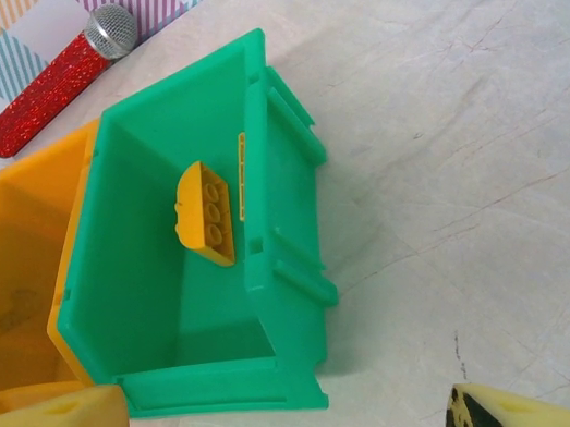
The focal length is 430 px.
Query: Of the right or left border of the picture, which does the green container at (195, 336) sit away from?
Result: right
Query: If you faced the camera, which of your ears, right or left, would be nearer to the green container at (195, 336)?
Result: right
